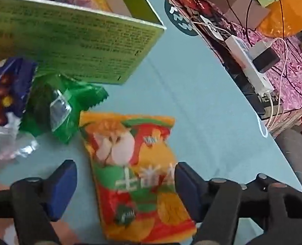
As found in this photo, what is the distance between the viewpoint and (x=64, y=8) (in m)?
0.145

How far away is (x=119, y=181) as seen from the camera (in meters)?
0.158

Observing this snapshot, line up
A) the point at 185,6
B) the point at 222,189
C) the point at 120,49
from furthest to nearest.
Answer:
the point at 185,6
the point at 120,49
the point at 222,189

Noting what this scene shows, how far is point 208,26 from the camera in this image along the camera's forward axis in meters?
0.732

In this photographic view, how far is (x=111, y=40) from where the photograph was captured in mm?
186

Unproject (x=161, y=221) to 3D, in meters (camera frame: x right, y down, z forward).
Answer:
(0.008, 0.064, 0.171)

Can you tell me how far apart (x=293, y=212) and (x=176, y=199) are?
4.00 inches

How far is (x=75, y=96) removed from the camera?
0.164 m

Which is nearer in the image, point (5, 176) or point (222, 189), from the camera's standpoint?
point (222, 189)

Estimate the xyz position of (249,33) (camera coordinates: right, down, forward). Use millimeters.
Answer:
(386, -336, 969)

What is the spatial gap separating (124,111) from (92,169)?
65mm

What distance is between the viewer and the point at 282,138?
991 mm

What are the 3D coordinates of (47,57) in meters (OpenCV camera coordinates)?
(-0.070, -0.045, 0.175)

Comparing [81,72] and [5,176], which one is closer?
[5,176]

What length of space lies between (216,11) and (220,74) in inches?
22.49

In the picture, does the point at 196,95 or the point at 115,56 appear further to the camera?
the point at 196,95

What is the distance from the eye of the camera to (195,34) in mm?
407

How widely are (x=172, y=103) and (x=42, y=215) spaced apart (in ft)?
0.681

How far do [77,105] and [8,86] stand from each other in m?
0.047

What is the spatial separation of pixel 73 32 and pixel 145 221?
0.421 ft

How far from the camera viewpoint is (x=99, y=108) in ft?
0.692

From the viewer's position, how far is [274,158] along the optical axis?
0.325 m

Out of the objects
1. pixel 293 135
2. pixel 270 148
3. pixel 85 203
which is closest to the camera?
pixel 85 203
